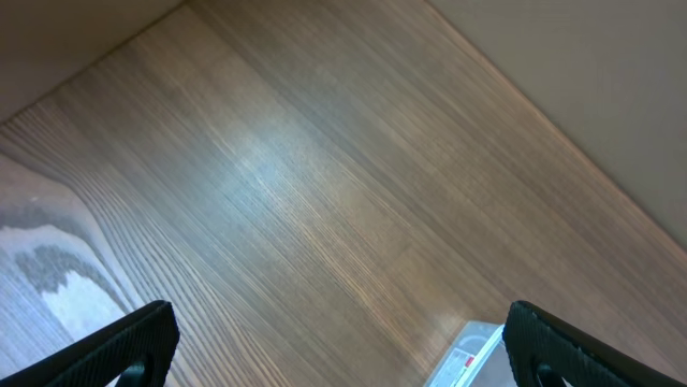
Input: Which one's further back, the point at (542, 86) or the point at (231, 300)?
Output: point at (542, 86)
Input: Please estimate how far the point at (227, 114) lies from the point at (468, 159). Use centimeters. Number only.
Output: 34.2
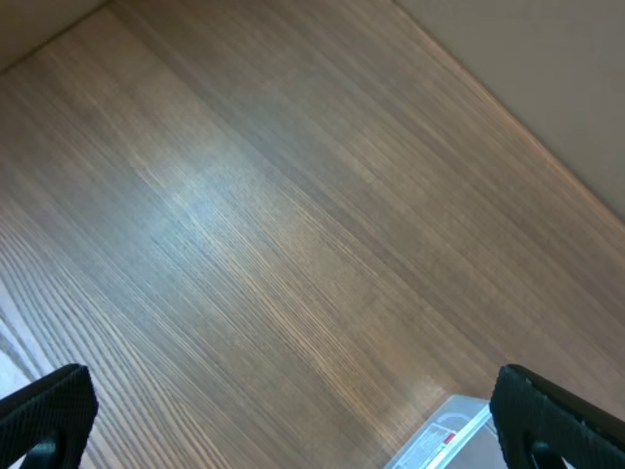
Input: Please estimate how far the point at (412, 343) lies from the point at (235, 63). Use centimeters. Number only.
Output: 38.2
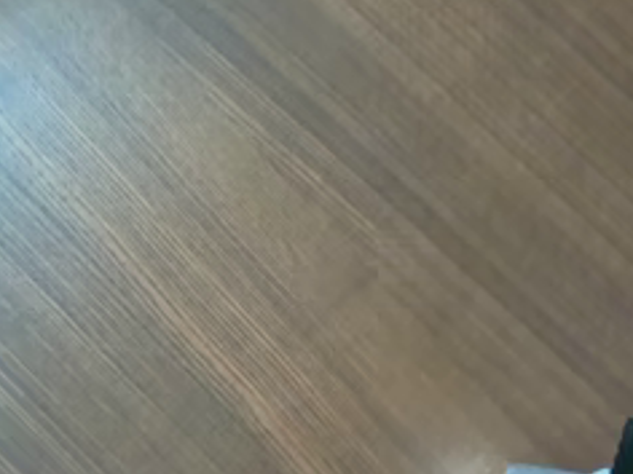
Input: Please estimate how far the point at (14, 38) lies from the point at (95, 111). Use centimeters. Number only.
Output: 5.9
